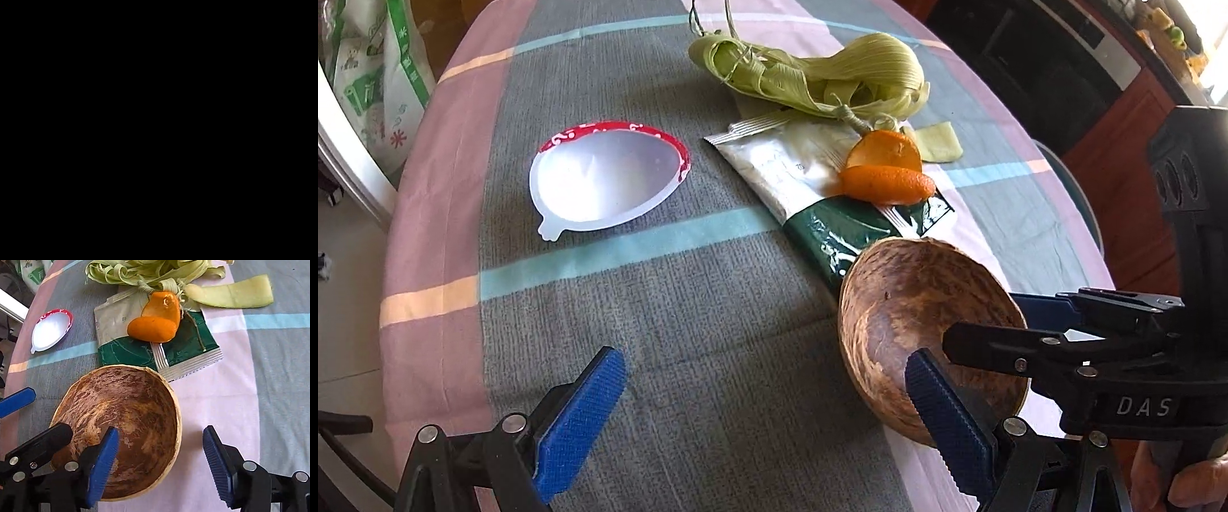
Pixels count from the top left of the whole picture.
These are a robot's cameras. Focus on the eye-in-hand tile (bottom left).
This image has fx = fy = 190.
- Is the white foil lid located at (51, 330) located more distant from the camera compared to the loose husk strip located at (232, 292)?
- Yes.
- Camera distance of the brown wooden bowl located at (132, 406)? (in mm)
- 151 mm.
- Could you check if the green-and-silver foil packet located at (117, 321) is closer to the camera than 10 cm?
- No.
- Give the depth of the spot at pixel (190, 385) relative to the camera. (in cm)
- 14.1 cm.
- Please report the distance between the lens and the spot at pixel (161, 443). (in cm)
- 13.0 cm.
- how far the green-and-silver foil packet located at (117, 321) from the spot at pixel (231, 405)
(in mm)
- 133 mm.
